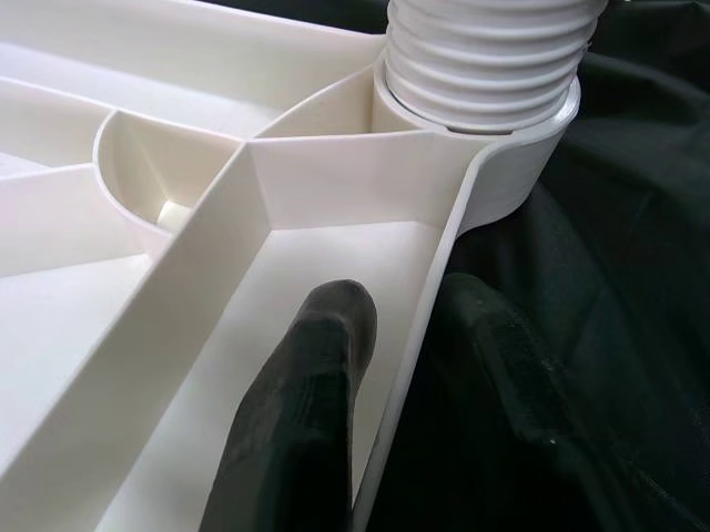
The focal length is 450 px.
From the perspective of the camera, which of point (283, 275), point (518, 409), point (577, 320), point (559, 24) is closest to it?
point (518, 409)

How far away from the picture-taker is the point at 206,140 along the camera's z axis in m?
0.126

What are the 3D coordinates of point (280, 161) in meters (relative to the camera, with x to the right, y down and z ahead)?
(-0.023, -0.030, 0.128)

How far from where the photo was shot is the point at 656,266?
127 mm

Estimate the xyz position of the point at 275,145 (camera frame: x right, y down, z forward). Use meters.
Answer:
(-0.024, -0.034, 0.124)

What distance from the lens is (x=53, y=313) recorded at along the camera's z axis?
136mm

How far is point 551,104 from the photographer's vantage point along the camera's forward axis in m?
0.113

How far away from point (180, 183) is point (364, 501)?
0.131 metres

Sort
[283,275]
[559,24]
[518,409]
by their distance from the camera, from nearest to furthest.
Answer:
[518,409]
[559,24]
[283,275]

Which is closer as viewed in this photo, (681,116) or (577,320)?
(577,320)

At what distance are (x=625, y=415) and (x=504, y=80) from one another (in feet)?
0.269

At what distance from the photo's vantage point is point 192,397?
0.116m

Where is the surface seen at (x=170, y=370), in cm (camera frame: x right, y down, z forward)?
(-5.0, 2.7, 11.5)

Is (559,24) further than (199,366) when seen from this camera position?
No

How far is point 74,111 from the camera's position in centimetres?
15.1

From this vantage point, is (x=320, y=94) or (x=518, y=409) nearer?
(x=518, y=409)

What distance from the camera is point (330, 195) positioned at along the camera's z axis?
5.64 inches

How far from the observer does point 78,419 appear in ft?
0.317

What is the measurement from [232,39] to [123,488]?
15.0 cm

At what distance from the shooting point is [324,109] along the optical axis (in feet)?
0.442

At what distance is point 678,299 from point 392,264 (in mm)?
82

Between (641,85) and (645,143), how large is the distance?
32 millimetres
